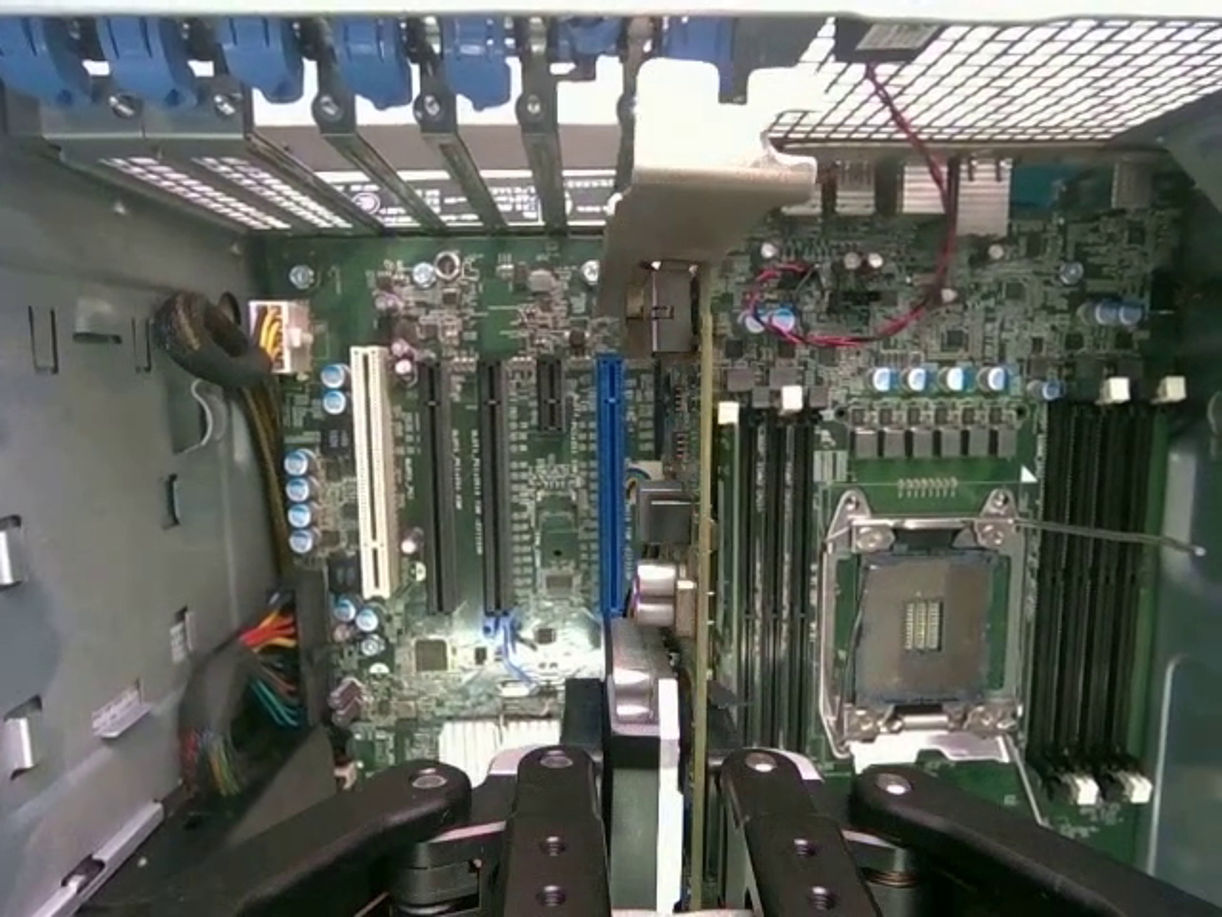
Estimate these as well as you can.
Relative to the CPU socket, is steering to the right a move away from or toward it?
toward
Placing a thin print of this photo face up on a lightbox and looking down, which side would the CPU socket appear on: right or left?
right
